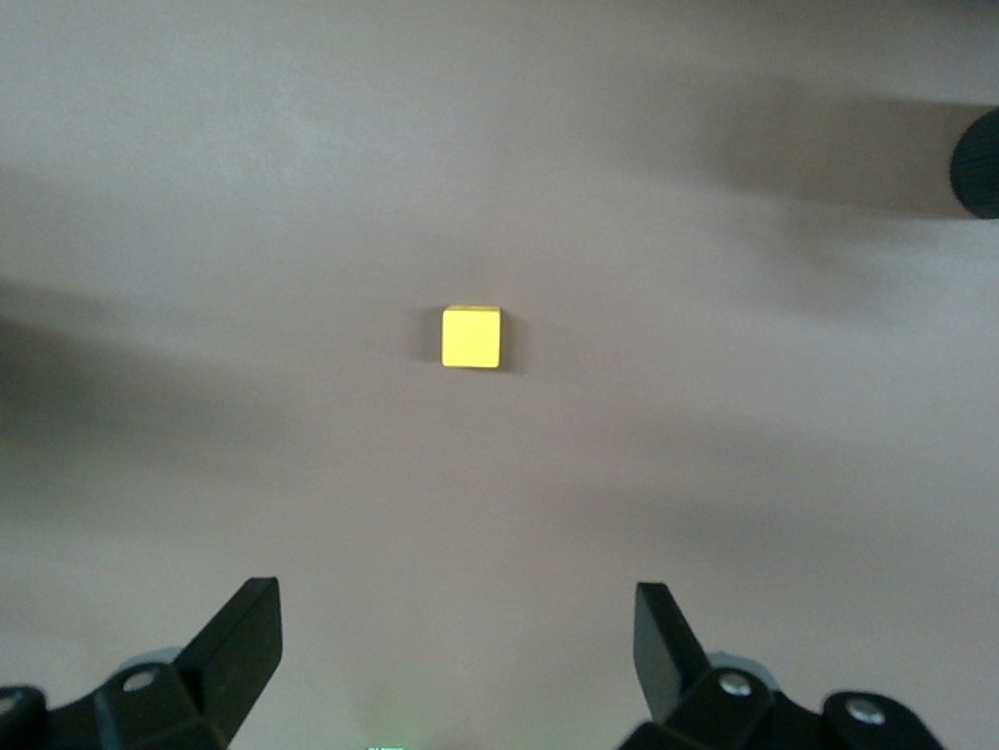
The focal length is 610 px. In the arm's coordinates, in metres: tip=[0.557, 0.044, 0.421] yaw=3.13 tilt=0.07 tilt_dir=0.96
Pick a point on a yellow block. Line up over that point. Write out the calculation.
Yellow block: pixel (470, 335)
Spot straight below the gripper: (506, 361)
Offset right in the picture ≈ -0.029 m
Offset up in the picture ≈ 0.031 m
Picture right, in the arm's axes = (cos(yaw), sin(yaw)) = (cos(3.13), sin(3.13)) = (-1.000, 0.012)
Picture up, in the arm's axes = (-sin(yaw), cos(yaw)) = (-0.012, -1.000)
Move = offset right * picture right + offset up * picture up = -0.029 * (-1.000, 0.012) + 0.031 * (-0.012, -1.000) = (0.029, -0.031) m
New position = tip + move = (0.557, 0.044) + (0.029, -0.031) = (0.586, 0.013) m
Length of the move = sqrt(0.029^2 + (-0.031)^2) = 0.042 m
Lined up already (within 0.02 m)? 0.042 >= 0.02, so no
